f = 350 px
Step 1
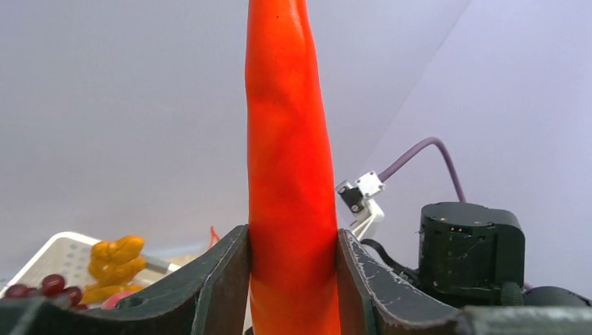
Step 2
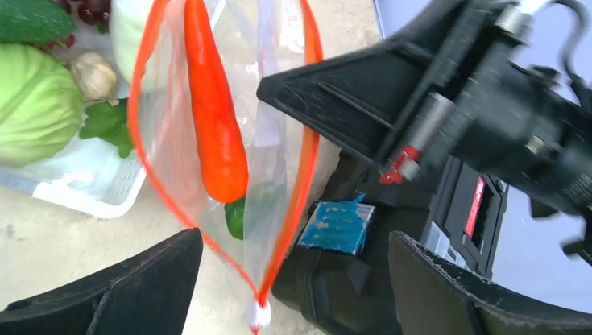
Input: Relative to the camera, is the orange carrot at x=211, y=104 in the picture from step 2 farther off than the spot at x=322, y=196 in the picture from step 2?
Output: No
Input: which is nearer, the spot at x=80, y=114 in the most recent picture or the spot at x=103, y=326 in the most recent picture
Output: the spot at x=103, y=326 in the most recent picture
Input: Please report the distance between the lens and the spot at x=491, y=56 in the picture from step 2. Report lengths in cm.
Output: I'd estimate 15.5 cm.
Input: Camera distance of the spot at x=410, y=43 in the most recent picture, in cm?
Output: Somewhere near 17.1 cm.
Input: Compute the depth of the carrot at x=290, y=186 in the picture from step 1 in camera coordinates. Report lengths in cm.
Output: I'd say 12.0 cm.
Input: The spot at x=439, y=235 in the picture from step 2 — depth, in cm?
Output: Estimated at 36.8 cm.
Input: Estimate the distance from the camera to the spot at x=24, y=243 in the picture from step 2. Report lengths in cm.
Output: The depth is 31.7 cm.
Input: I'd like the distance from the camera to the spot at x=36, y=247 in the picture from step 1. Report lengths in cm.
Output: Close to 46.9 cm.
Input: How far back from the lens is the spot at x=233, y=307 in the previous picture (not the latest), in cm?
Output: Close to 10.9 cm.
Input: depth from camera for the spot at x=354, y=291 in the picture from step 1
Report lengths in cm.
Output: Estimated at 8.7 cm.
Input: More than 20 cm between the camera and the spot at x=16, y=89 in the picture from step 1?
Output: Yes
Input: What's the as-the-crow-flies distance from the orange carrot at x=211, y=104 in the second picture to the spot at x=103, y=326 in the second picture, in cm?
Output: They're about 23.1 cm apart.
